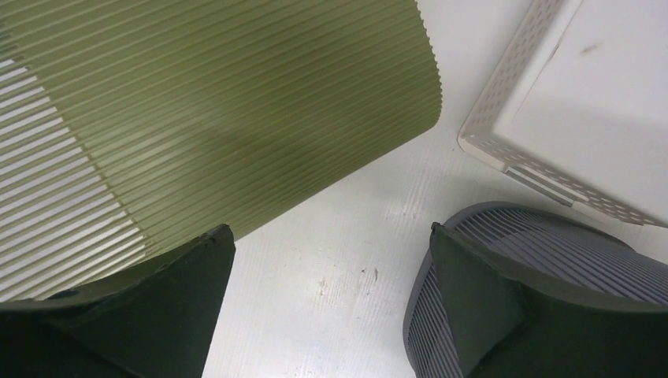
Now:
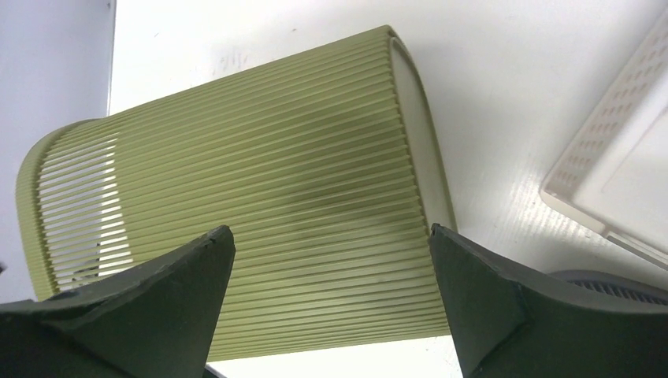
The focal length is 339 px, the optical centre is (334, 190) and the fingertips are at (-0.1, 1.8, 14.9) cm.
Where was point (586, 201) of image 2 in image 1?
[502, 130]
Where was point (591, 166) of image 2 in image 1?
[502, 104]
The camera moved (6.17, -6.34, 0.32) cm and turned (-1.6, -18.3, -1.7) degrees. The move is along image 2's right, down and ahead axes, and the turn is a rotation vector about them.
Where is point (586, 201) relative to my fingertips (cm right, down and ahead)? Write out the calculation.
In image 1: (502, 130)
Lens distortion: small
With the camera's turn undone = (502, 130) rotated by (1.6, 18.3, 1.7) degrees = (673, 111)
Parallax in y = 111 - 201 = -90 px
Pixels from centre = 111 - 190 = -79 px
Depth = (focal length * move down - pixels from centre * move ahead) / parallax = (339 * (-6.34) - (-79) * 0.32) / (-90) = (-2149.26 - (-25.28)) / (-90) = -2123.98 / (-90) = 23.6 cm
Right of the camera ≈ 17.8 cm
Down from the camera ≈ 0.8 cm
From the fingertips = (right, down, depth) - fingertips = (17.8, 0.8, 23.6) - (-0.1, 1.8, 14.9) = (17.9, -1.0, 8.7) cm
Between the fingers? no
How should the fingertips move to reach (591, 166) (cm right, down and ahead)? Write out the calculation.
In image 1: (502, 104)
Lens distortion: small
With the camera's turn undone = (502, 104) rotated by (1.6, 18.3, 1.7) degrees = (675, 78)
Parallax in y = 78 - 166 = -88 px
Pixels from centre = 78 - 190 = -112 px
Depth = (focal length * move down - pixels from centre * move ahead) / parallax = (339 * (-6.34) - (-112) * 0.32) / (-88) = (-2149.26 - (-35.84)) / (-88) = -2113.42 / (-88) = 24.0 cm
Right of the camera ≈ 18.5 cm
Down from the camera ≈ -1.7 cm
From the fingertips = (right, down, depth) - fingertips = (18.5, -1.7, 24.0) - (-0.1, 1.8, 14.9) = (18.6, -3.5, 9.1) cm
Between the fingers? no
